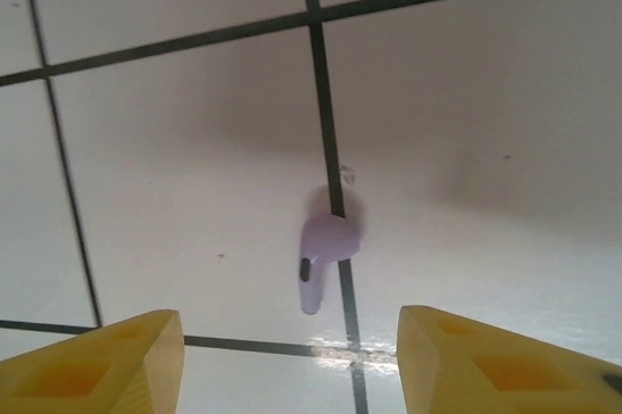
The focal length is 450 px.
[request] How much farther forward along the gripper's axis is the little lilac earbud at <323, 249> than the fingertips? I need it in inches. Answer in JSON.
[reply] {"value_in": 1.5}
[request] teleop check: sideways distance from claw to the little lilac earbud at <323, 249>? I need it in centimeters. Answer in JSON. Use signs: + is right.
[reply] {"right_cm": 1.1}
